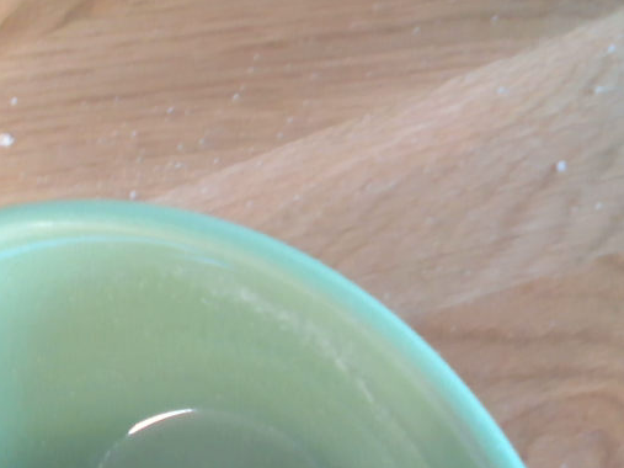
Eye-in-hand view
Checking: how far is the surface at (191, 154) from the surface at (268, 42)?
3.4 cm
Let me know the depth of the surface at (532, 387).
17.4 cm
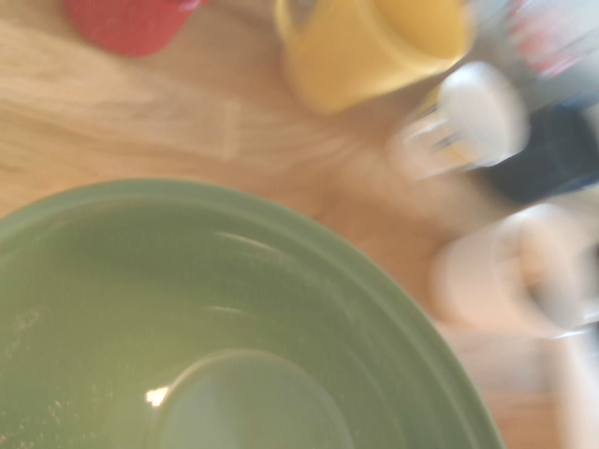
Checking: how far is the surface at (96, 151) from the surface at (128, 36)?
7.4 cm
Let me know the depth of the surface at (562, 229).
49.1 cm
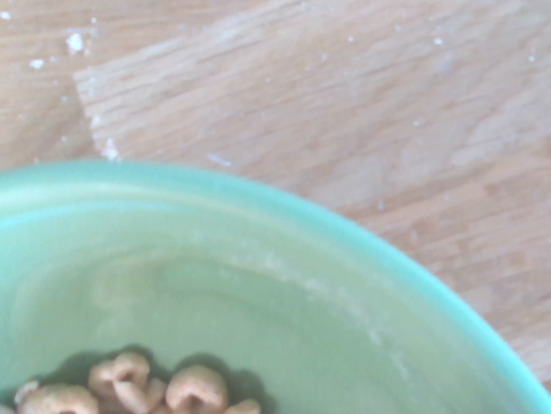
Checking: how far is the surface at (472, 272) from the surface at (515, 122)?
3.4 cm
Let me know the depth of the surface at (401, 213).
18.0 cm
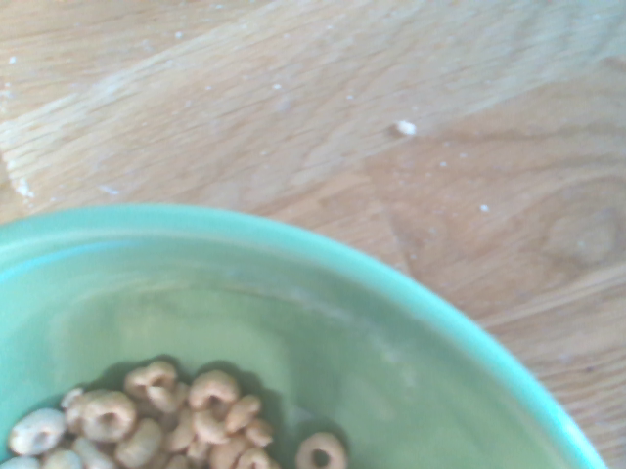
Checking: how far is the surface at (213, 364) from the surface at (325, 163)?
6.2 cm
Let me know the depth of the surface at (325, 163).
16.3 cm
